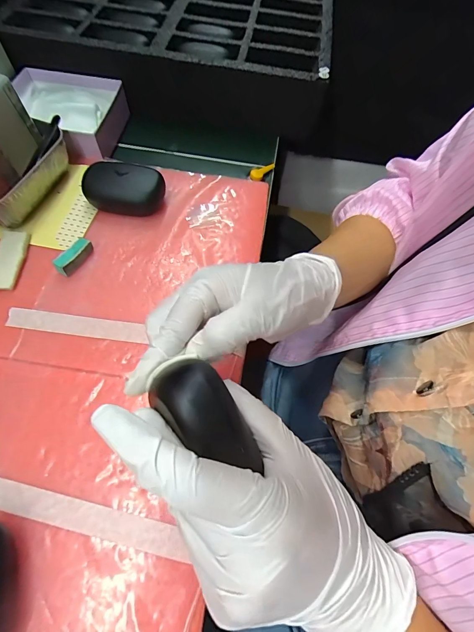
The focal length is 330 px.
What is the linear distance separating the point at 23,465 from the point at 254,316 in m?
0.22

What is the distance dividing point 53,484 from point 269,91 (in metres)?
0.47

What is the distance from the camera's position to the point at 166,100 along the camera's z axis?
1.356 feet

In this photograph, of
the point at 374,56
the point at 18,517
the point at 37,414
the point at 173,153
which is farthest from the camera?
the point at 374,56

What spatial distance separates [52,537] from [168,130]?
1.480 ft

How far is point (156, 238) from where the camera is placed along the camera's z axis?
0.36 meters

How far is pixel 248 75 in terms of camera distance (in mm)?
389

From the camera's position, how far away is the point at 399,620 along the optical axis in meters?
0.15

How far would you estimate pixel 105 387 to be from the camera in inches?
11.13

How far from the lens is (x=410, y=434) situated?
17.7cm

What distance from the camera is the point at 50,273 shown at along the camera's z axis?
12.93 inches

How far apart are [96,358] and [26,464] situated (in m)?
0.09

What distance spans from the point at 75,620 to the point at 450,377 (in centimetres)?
28.1

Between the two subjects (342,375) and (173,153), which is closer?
(342,375)

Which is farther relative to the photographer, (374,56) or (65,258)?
(374,56)

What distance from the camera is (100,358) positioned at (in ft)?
0.96

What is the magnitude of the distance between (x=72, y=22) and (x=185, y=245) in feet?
1.09

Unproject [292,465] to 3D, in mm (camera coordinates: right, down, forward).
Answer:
(27, 73, 161)

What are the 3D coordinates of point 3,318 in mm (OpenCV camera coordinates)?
(-219, 2, 307)

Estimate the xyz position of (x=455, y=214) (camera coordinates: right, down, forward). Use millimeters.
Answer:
(161, -75, 242)

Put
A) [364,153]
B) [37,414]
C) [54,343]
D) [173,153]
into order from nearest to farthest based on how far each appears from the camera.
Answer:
[37,414] < [54,343] < [173,153] < [364,153]

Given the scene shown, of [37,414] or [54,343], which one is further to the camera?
[54,343]

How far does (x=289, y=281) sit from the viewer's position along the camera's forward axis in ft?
0.68
